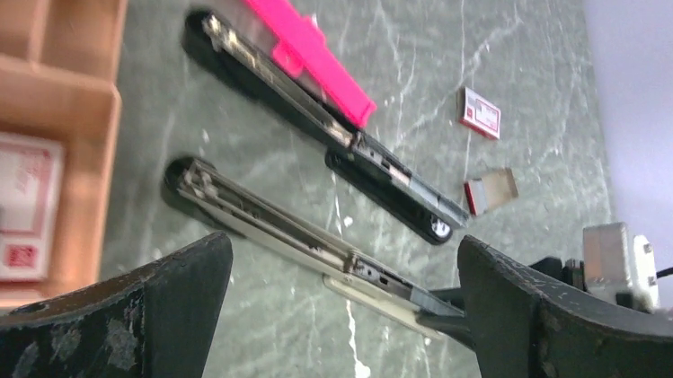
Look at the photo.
Looking at the image, is the white-and-red box at (x=19, y=158) situated on the gripper's left or right? Tell me briefly. Hmm, left.
How far ahead of the fingertips is the white-and-red box at (x=19, y=158), measured along the gripper's pointing direction? Tell me briefly. 1.9 inches forward.
